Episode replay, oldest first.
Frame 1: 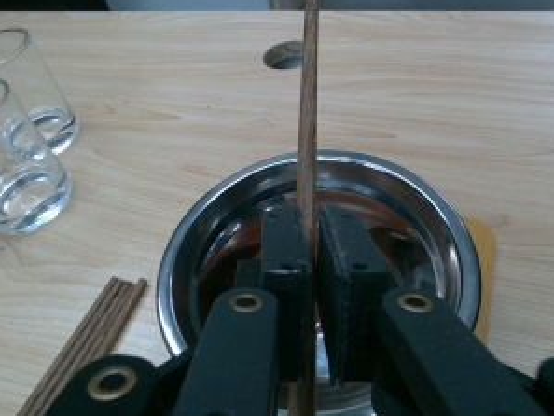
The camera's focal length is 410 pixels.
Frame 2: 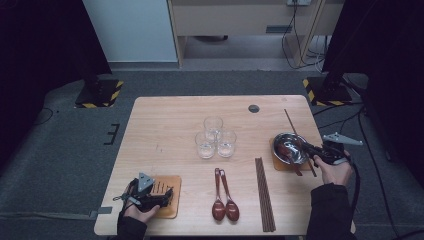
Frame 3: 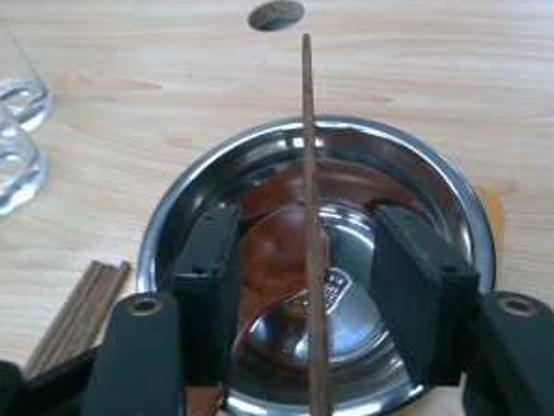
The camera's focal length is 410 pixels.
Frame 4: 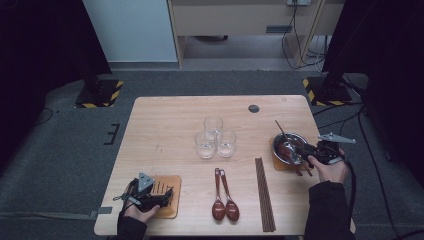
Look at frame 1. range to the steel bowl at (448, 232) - 17.3 cm
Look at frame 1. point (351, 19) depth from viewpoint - 40.0 cm
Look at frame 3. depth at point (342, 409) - 12.1 cm
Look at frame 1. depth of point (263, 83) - 35.6 cm
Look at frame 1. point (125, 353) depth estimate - 21.4 cm
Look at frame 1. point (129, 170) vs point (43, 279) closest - Point (43, 279)
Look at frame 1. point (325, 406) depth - 12.8 cm
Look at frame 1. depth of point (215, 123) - 33.0 cm
